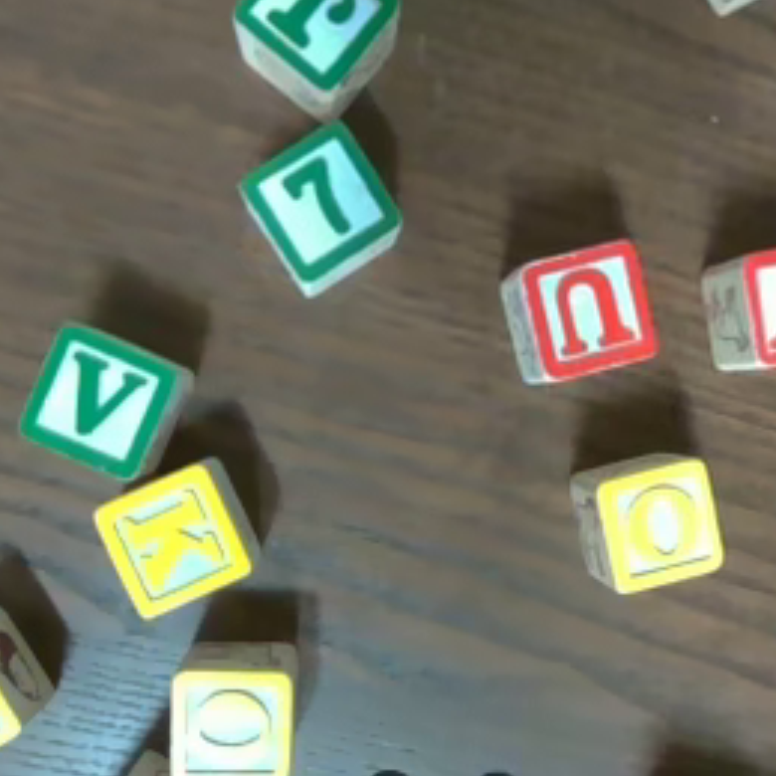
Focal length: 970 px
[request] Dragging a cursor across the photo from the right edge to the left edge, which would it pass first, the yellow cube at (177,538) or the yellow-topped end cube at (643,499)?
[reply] the yellow-topped end cube
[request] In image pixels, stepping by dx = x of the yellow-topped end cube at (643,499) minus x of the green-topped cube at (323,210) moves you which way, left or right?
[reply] right
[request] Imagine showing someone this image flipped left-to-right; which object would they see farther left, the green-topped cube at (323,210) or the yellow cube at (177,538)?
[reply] the green-topped cube
